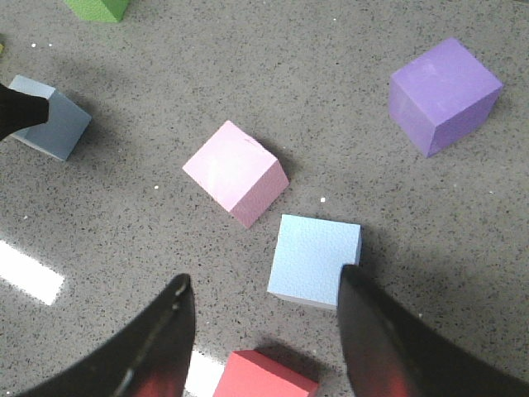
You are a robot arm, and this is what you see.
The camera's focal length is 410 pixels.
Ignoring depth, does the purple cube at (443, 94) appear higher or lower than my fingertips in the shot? higher
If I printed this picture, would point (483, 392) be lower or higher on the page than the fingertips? lower
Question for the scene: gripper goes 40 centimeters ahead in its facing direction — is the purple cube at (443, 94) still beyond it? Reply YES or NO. NO
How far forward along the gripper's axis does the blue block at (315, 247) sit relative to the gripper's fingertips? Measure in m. about 0.165 meters
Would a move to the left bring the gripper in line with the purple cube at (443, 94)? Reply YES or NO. NO
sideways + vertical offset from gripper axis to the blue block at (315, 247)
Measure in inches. 1.4 inches to the right / 2.9 inches down
